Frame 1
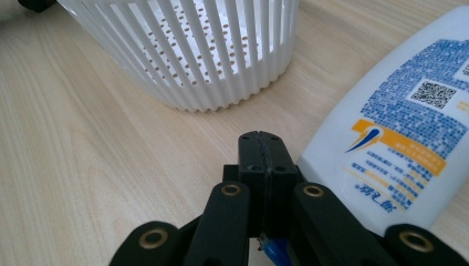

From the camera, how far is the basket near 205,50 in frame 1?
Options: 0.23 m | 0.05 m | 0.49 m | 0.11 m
0.11 m
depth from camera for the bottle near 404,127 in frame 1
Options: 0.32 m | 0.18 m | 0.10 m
0.10 m
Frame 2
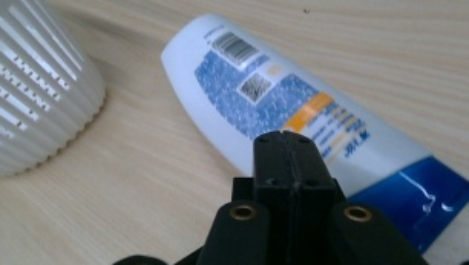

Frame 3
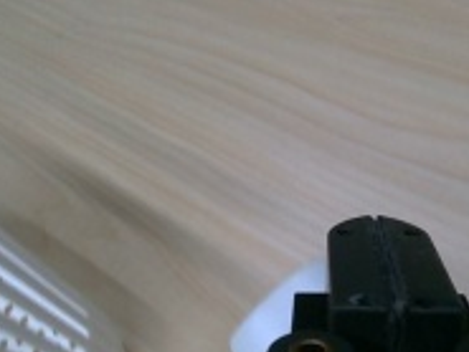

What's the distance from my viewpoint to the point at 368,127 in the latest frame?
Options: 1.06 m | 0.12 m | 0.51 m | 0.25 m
0.25 m
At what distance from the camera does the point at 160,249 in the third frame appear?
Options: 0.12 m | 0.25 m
0.25 m
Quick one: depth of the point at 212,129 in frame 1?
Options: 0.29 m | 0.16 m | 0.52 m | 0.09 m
0.16 m
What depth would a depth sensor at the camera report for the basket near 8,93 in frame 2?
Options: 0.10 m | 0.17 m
0.17 m
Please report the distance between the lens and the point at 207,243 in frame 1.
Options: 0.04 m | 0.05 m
0.05 m
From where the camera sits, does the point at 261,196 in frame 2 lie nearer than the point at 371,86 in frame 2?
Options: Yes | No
Yes
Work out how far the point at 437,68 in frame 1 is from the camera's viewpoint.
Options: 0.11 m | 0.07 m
0.11 m
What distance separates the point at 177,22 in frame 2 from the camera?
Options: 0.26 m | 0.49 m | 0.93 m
0.26 m
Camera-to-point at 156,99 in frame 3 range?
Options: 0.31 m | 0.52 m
0.31 m
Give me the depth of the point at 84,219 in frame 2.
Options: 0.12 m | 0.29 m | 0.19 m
0.19 m
